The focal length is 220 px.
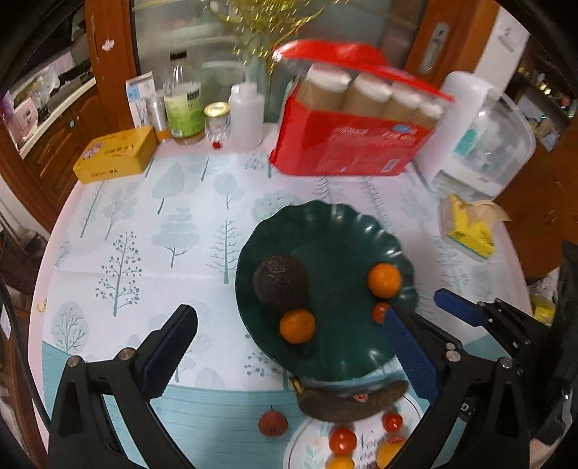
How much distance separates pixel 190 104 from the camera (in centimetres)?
31.2

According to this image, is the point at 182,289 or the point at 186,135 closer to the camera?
the point at 182,289

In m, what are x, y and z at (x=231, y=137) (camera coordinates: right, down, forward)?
(-0.109, -0.206, 0.385)

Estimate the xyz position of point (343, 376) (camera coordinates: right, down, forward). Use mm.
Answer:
(61, 146, 209)

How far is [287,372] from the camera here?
22.5 centimetres

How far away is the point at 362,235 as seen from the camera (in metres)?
0.317

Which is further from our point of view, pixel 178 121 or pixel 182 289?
pixel 178 121

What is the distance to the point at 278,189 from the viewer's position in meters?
0.354

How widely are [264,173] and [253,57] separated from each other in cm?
27.3

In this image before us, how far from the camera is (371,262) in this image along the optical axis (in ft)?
0.991

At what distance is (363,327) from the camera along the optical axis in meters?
0.256

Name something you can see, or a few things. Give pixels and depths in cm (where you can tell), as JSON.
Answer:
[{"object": "dark avocado", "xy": [282, 281], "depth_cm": 21.6}, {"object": "yellow tin", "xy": [116, 155], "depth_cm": 29.5}, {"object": "white plate", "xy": [300, 440]}, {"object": "red tomato", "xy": [379, 312]}, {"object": "brown banana", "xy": [347, 400], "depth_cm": 19.1}, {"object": "loose red fruit", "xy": [273, 424], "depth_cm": 17.1}]

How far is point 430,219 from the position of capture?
37.6 cm

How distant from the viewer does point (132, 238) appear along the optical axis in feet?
0.901

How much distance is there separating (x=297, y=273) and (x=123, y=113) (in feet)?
1.739

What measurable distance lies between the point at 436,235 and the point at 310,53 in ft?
1.230

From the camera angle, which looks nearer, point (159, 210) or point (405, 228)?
point (159, 210)

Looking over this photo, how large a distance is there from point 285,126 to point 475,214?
36.7 cm
